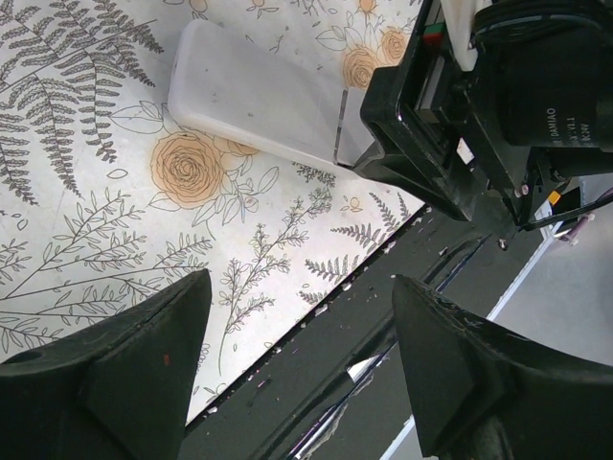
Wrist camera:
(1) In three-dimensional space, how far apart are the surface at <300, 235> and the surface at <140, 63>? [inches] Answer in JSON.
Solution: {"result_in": 5.1}
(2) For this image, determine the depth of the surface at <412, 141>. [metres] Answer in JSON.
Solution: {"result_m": 0.150}
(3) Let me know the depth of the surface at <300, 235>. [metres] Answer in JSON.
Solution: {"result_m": 0.260}
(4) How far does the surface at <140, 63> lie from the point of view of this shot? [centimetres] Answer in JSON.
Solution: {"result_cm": 20.8}
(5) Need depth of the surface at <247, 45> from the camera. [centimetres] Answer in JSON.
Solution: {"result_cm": 22.3}
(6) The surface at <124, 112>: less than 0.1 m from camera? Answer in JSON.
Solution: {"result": false}
